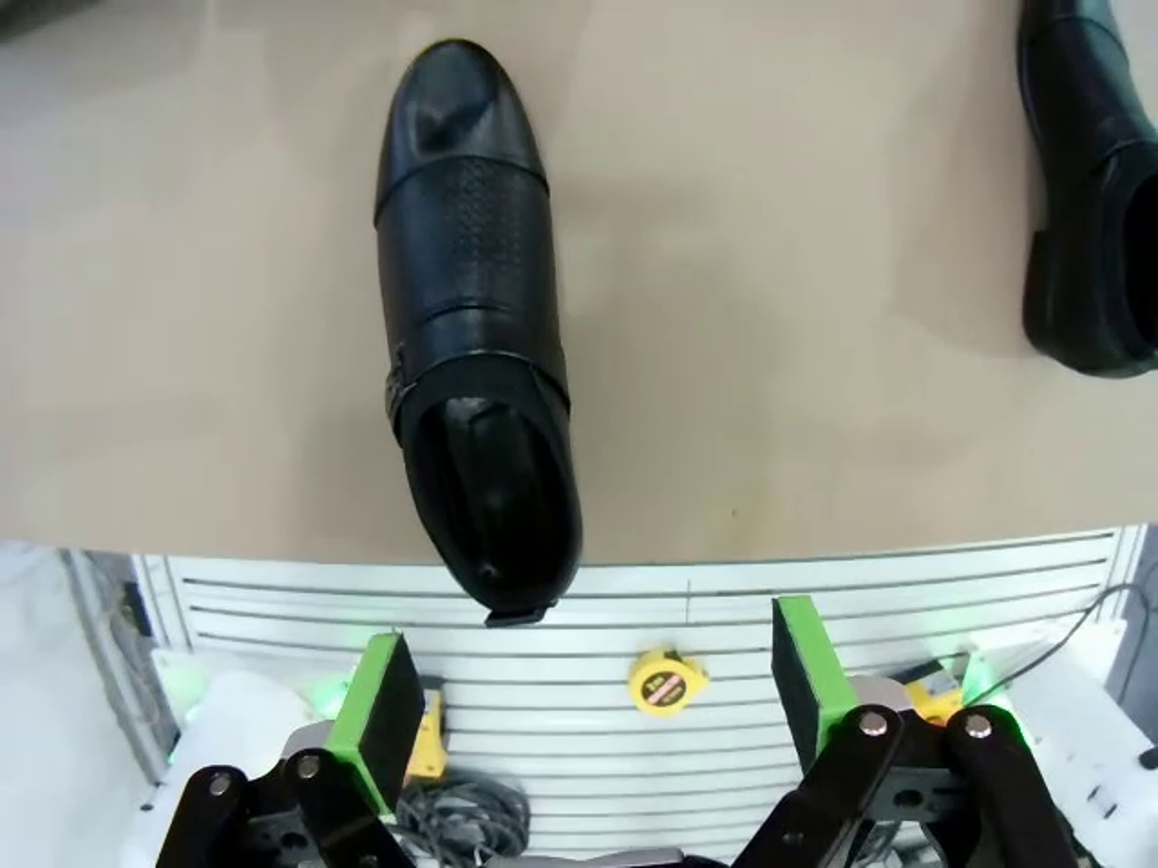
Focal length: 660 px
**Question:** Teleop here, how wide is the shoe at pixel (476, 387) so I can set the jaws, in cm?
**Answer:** Around 7.2 cm.

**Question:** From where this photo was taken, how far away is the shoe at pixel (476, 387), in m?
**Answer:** Around 0.243 m.

